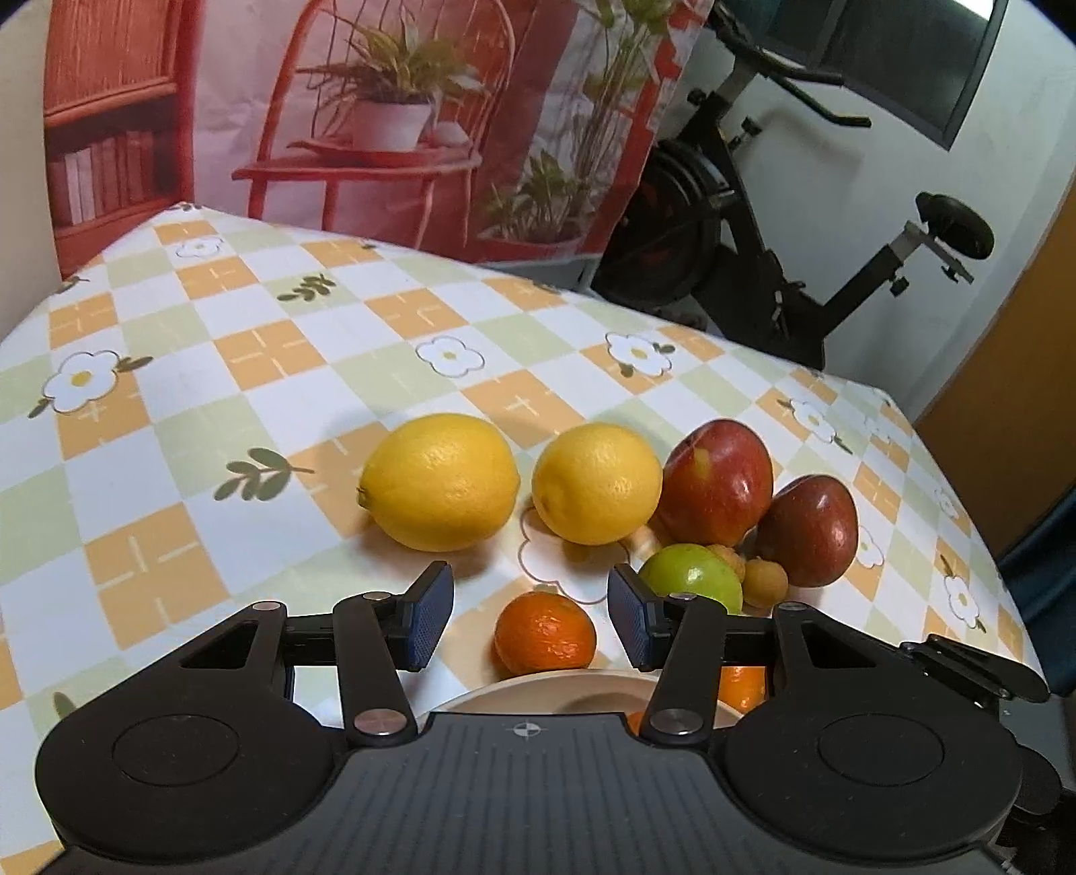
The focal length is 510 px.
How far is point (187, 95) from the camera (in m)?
0.39
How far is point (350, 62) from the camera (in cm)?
51.5
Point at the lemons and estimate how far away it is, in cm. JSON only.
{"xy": [441, 482], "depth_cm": 18.3}
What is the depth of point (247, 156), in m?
0.53
